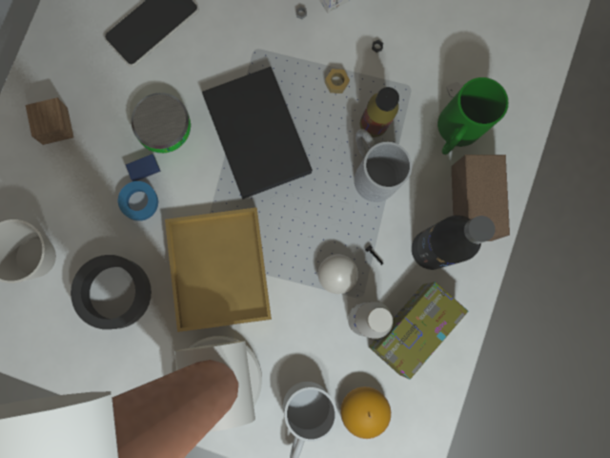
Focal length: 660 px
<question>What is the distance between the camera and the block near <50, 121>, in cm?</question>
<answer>93.0</answer>
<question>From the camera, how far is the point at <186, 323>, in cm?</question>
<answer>94.7</answer>
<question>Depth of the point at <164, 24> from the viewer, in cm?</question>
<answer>100.0</answer>
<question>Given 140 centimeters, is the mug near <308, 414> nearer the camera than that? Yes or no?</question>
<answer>yes</answer>
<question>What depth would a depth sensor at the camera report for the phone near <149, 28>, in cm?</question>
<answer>99.8</answer>
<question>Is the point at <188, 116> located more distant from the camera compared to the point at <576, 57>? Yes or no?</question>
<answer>no</answer>
